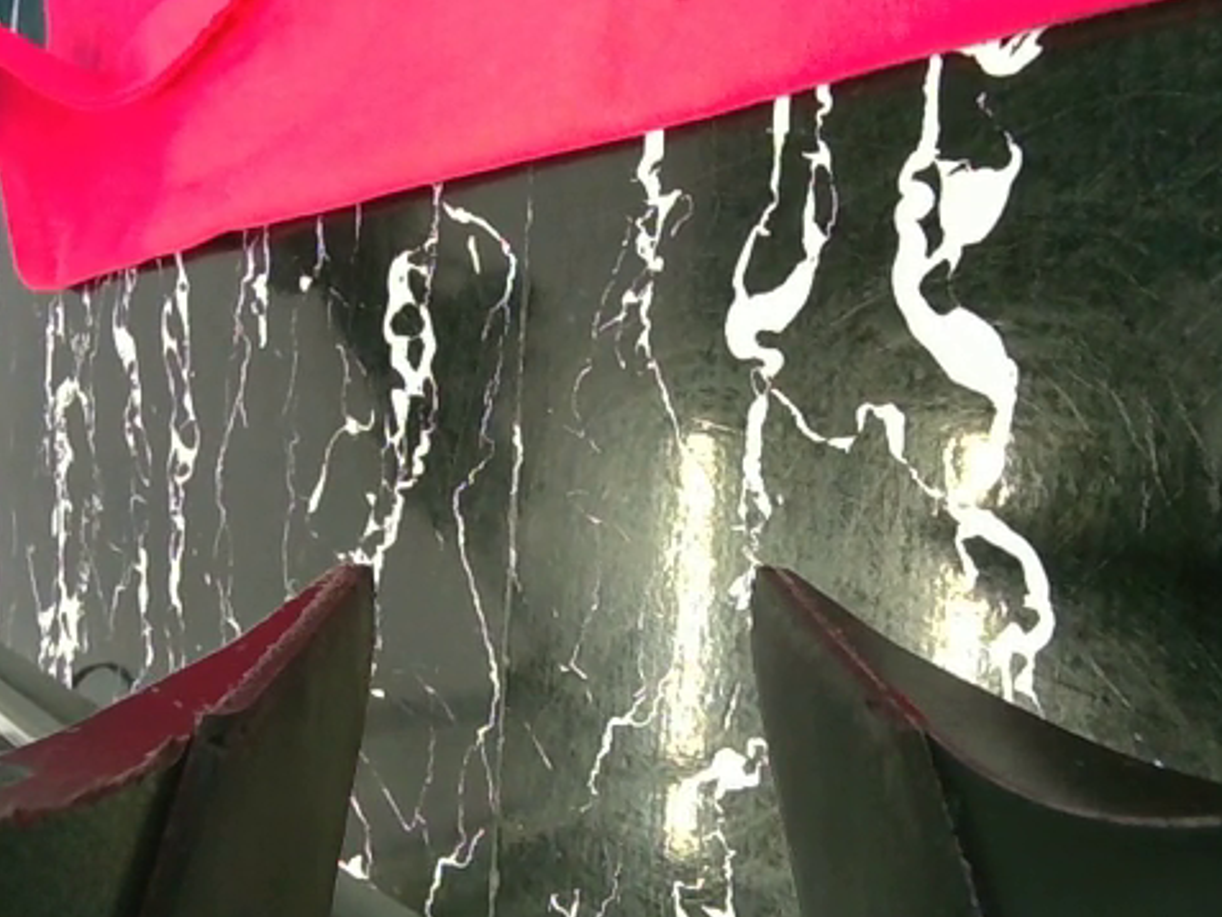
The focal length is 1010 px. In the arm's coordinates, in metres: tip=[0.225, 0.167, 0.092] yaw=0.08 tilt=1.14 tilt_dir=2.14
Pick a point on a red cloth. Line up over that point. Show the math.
Red cloth: pixel (308, 24)
Where the gripper would land: (839, 567)
Offset right in the image ≈ -0.185 m
Offset up in the image ≈ 0.177 m
Image right, in the arm's axes = (cos(yaw), sin(yaw)) = (cos(0.08), sin(0.08)) = (0.997, 0.080)
Image up, in the arm's axes = (-sin(yaw), cos(yaw)) = (-0.080, 0.997)
Move = offset right × image right + offset up × image up = -0.185 × (0.997, 0.080) + 0.177 × (-0.080, 0.997) = (-0.199, 0.162) m
New position = tip + move = (0.225, 0.167) + (-0.199, 0.162) = (0.026, 0.329) m
Length of the move = √((-0.199)² + 0.162²) = 0.257 m
Already lined up (within 0.02 m)? 0.257 ≥ 0.02, so no
